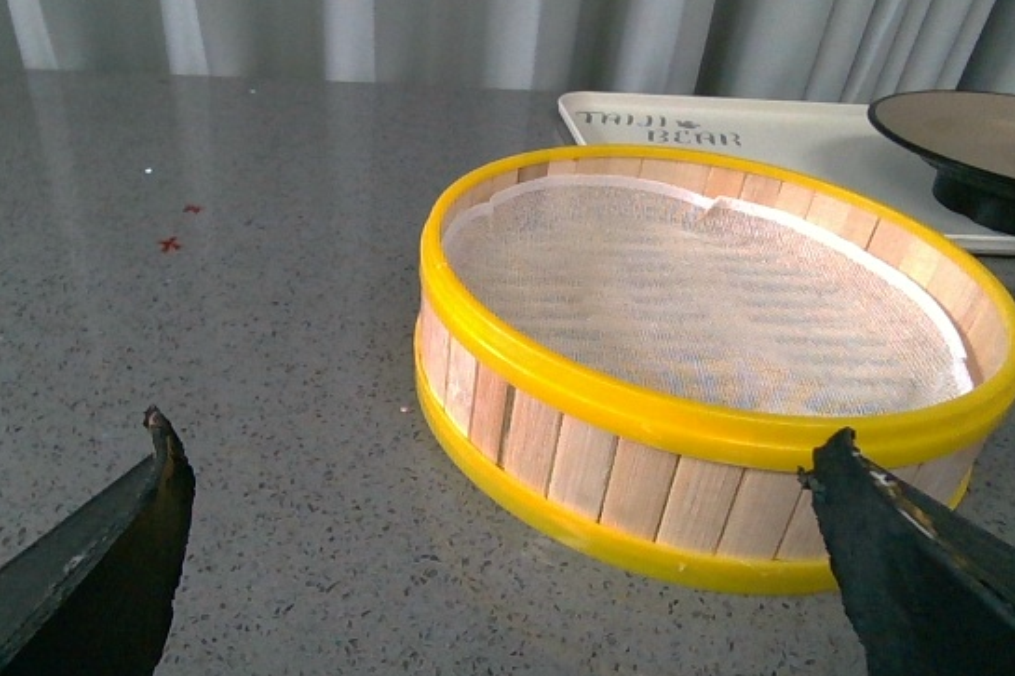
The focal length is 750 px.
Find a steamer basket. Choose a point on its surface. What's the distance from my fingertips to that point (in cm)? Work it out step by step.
Where the fingertips would meet: pixel (494, 469), depth: about 10.2 cm
Steamer basket: pixel (676, 488), depth: about 21.4 cm
Ahead = object depth - fingertip depth = 21.4 - 10.2 = 11.2 cm
Right of the fingertips: about 6.3 cm
Down from the fingertips: about 2.9 cm
Total distance = sqrt(ahead^2 + right^2 + down^2) = sqrt(11.2^2 + 6.3^2 + 2.9^2) = 13.2 cm
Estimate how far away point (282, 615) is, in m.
0.216
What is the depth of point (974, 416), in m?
0.214
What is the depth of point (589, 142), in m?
0.602
